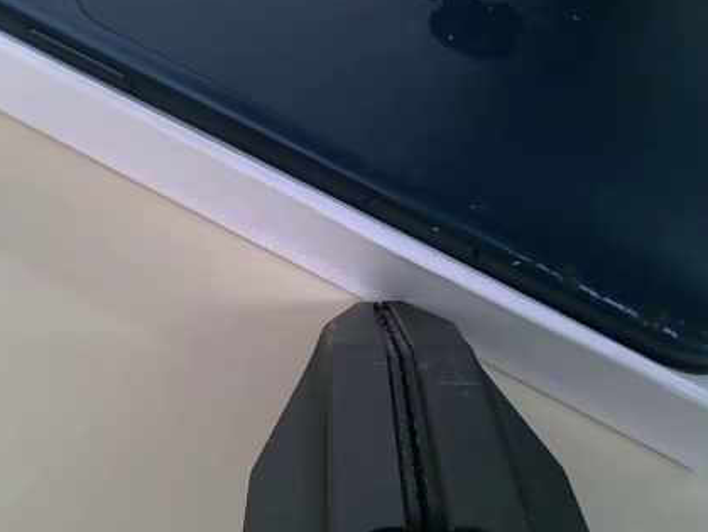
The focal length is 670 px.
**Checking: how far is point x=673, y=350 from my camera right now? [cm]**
8.7 centimeters, roughly.

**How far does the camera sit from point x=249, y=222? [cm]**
Roughly 9.8 centimeters.

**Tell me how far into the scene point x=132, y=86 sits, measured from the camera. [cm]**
Maybe 8.8 centimeters.

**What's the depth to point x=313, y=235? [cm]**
I'd estimate 9.3 centimeters.

